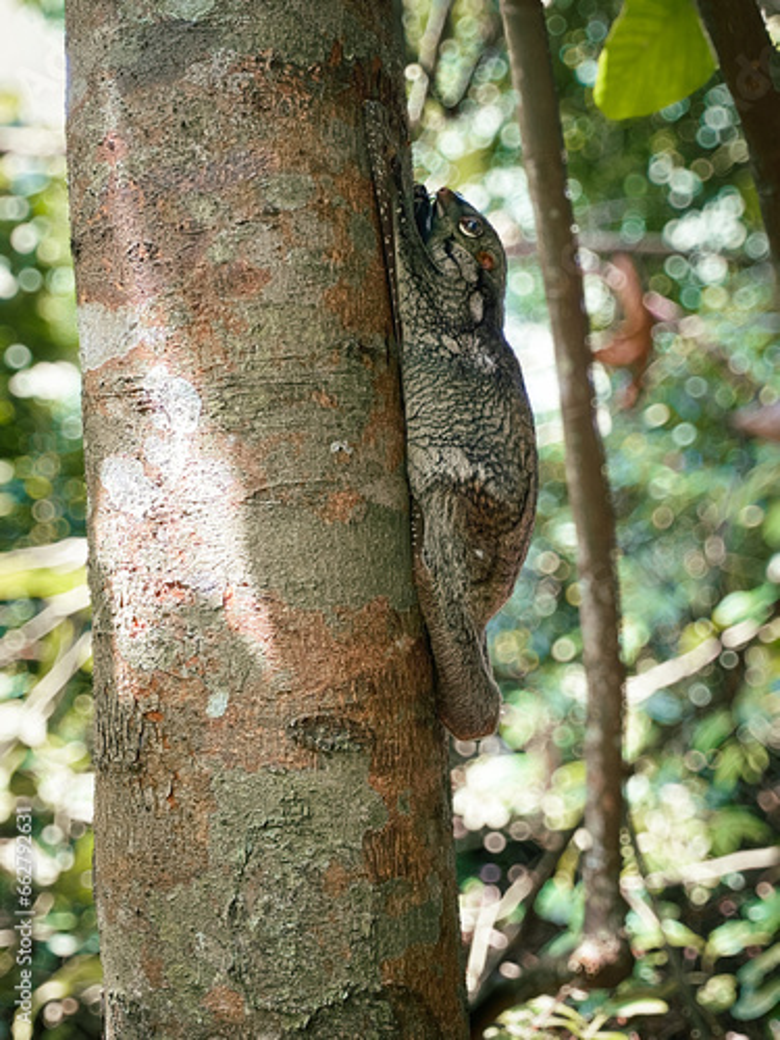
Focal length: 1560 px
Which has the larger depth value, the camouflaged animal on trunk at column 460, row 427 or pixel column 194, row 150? camouflaged animal on trunk at column 460, row 427
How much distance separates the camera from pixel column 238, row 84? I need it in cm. 86.5
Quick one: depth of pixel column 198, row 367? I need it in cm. 85.0
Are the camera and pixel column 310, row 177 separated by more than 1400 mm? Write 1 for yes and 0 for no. 0
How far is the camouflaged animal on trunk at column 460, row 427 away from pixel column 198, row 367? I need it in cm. 23.7
